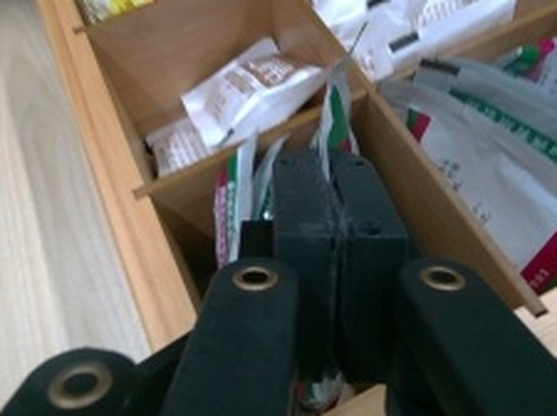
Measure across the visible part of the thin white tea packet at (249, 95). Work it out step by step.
Real size: about 4.1 cm
Endpoints: (202, 130), (296, 62)
Size in pixels = sqrt((296 - 202)^2 + (130 - 62)^2) = 116 px
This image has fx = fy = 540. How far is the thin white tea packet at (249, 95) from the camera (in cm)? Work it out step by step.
Distance from the camera = focal length * real size / size in pixels = 540 * 4.1 / 116 = 19.1 cm
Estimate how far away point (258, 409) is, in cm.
5.0
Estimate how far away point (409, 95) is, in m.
0.152
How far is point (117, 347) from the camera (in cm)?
19.4
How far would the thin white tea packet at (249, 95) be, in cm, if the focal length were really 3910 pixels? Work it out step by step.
Distance from the camera = focal length * real size / size in pixels = 3910 * 4.1 / 116 = 138.2 cm
